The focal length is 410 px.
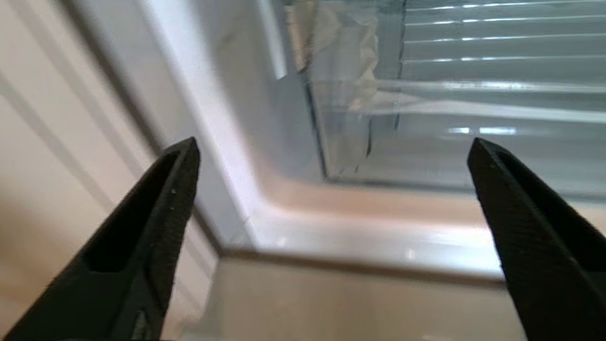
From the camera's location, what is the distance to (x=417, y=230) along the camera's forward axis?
26.9 centimetres

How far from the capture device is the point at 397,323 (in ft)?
0.872

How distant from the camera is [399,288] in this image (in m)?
0.278

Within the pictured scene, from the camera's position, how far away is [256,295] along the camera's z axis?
0.289m

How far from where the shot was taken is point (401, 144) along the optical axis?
0.273m

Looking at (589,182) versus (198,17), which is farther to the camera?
(589,182)

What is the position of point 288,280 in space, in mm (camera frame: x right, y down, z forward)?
(-10, 76, 293)

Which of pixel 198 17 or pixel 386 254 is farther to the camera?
pixel 386 254

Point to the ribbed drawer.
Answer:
(529,60)

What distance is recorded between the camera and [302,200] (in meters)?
0.278

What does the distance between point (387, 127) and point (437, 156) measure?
0.038 metres

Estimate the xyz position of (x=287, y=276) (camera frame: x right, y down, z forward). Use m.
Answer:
(-0.011, 0.074, 0.295)

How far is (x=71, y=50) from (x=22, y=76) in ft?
0.161

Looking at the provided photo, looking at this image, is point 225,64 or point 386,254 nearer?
point 225,64

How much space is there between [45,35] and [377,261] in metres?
0.244

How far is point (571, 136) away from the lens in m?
0.252

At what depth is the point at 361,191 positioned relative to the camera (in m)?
0.273

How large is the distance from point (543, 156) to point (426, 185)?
0.074 m
